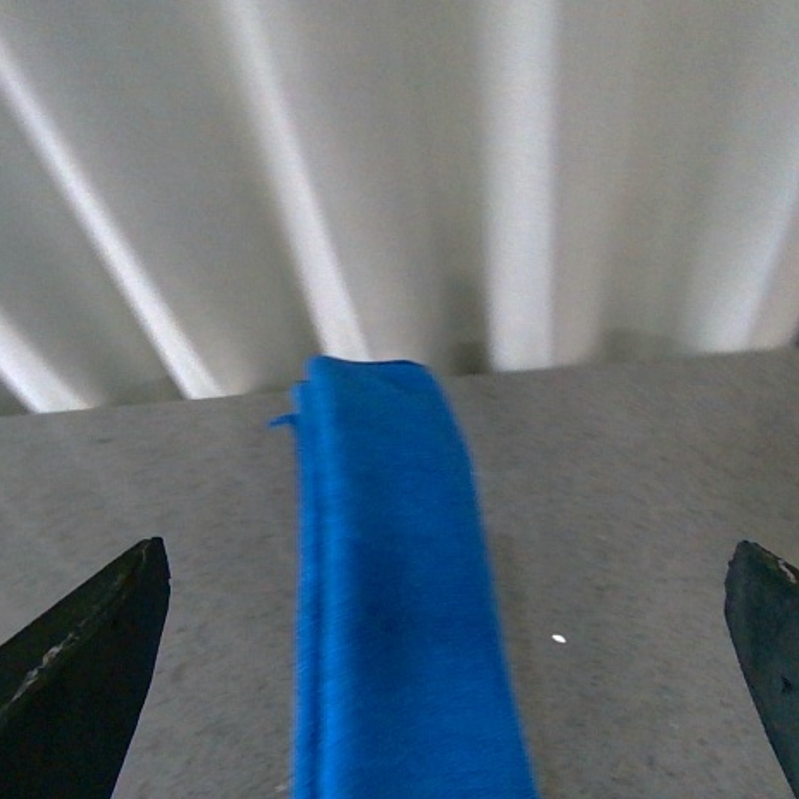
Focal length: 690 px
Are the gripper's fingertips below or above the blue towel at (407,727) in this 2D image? In the 2D image, the gripper's fingertips are above the blue towel at (407,727).
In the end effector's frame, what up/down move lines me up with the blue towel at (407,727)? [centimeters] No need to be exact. The up/down offset of the blue towel at (407,727) from the tool axis, in gripper coordinates, is 19 centimeters down.
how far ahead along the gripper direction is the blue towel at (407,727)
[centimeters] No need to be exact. To be level with the blue towel at (407,727), the gripper must still advance 11 centimeters.
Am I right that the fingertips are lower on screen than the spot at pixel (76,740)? No.
